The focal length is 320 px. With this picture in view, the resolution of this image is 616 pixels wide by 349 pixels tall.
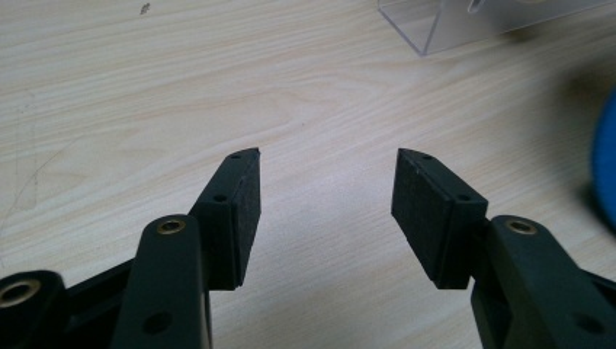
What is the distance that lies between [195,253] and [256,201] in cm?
4.6

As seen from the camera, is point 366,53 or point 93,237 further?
point 366,53

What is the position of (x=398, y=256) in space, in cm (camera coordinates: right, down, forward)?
(4.3, 3.9, 14.9)

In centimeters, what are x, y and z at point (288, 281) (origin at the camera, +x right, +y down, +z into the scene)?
(-0.9, 4.8, 14.2)

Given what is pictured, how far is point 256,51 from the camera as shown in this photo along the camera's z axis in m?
0.223

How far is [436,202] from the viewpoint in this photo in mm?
81

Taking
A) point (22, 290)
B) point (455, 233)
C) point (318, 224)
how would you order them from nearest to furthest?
point (22, 290) → point (455, 233) → point (318, 224)

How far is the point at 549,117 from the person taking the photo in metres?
0.197

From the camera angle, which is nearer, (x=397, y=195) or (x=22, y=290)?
(x=22, y=290)

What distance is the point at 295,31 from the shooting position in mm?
237

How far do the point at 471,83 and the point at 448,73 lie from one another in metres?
0.017

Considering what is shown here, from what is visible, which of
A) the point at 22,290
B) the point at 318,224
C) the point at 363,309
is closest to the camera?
the point at 22,290

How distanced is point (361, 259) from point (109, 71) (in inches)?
7.92

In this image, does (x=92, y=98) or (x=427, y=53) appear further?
(x=427, y=53)

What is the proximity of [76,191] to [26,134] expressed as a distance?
5.6cm

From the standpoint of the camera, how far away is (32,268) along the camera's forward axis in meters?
0.142

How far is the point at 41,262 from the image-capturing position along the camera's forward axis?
14.4 cm

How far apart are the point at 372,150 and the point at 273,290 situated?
0.304 ft

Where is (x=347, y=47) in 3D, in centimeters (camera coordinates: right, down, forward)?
(2.9, -9.2, 22.8)

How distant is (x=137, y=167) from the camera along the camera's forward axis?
0.171 meters

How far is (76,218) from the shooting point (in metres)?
0.155

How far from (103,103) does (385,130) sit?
0.174m

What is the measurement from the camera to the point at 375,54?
0.738ft
